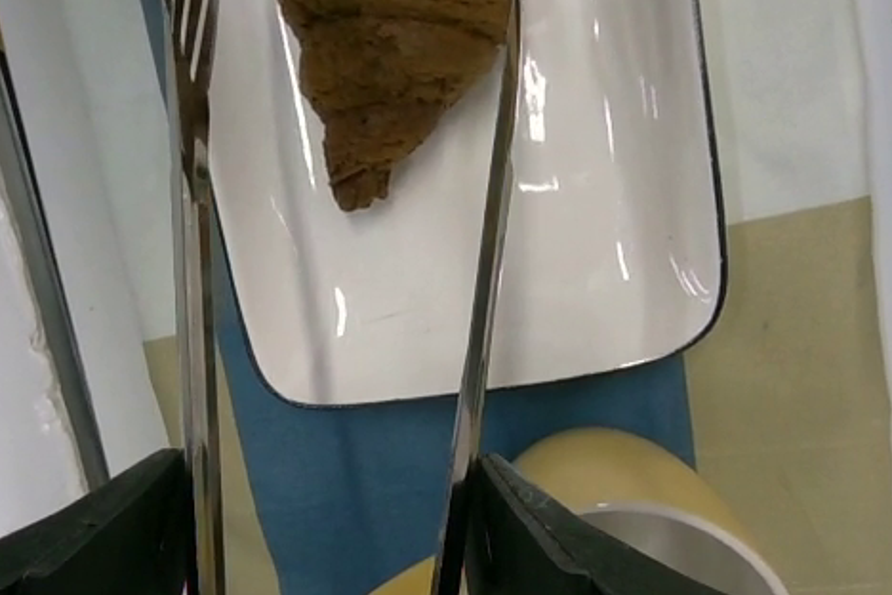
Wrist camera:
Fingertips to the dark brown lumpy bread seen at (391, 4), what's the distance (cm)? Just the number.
12.7
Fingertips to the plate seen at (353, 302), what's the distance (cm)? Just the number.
11.1
